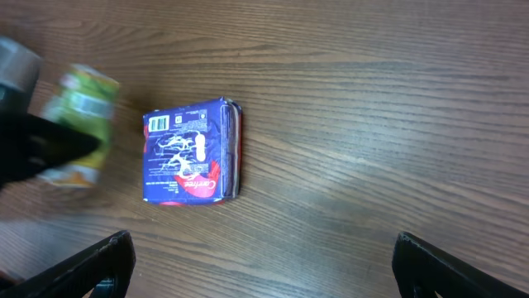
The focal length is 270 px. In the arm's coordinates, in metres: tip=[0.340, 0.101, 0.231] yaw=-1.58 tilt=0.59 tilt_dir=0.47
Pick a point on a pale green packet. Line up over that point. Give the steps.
Pale green packet: pixel (79, 108)
Going straight down, the gripper lands at: (321, 193)
Error right in the picture ≈ -0.246 m
Error up in the picture ≈ 0.094 m
Picture right, in the arm's axes = (cos(yaw), sin(yaw)) = (cos(-1.58), sin(-1.58)) = (-0.009, -1.000)
Picture up, in the arm's axes = (-sin(yaw), cos(yaw)) = (1.000, -0.009)
Move = error right * picture right + error up * picture up = -0.246 * (-0.009, -1.000) + 0.094 * (1.000, -0.009) = (0.096, 0.245) m
Target = tip + move = (0.340, 0.101) + (0.096, 0.245) = (0.436, 0.346) m
Length of the move = sqrt(0.096^2 + 0.245^2) = 0.263 m
Lined up to begin with (within 0.02 m)? 0.263 >= 0.02, so no
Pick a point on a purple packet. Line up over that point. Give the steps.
Purple packet: pixel (192, 150)
Going straight down, the gripper lands at: (321, 193)
Error right in the picture ≈ -0.145 m
Error up in the picture ≈ 0.051 m
Picture right, in the arm's axes = (cos(yaw), sin(yaw)) = (cos(-1.58), sin(-1.58)) = (-0.009, -1.000)
Picture up, in the arm's axes = (-sin(yaw), cos(yaw)) = (1.000, -0.009)
Move = error right * picture right + error up * picture up = -0.145 * (-0.009, -1.000) + 0.051 * (1.000, -0.009) = (0.052, 0.145) m
Target = tip + move = (0.340, 0.101) + (0.052, 0.145) = (0.392, 0.246) m
Length of the move = sqrt(0.052^2 + 0.145^2) = 0.154 m
Lined up to begin with (within 0.02 m)? 0.154 >= 0.02, so no
